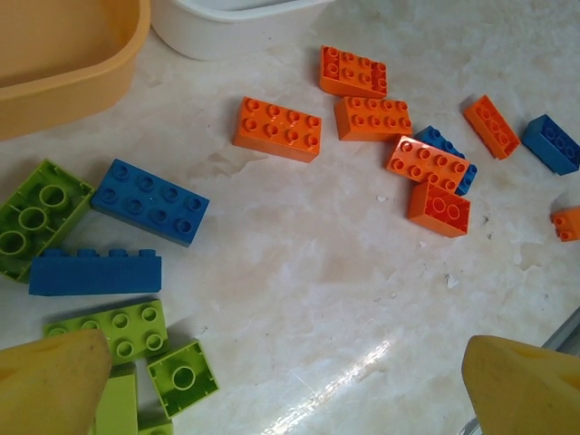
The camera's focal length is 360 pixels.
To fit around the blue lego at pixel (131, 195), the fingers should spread 33 mm.
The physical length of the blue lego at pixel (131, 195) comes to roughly 63 mm.
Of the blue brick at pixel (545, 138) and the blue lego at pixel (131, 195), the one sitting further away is the blue brick.
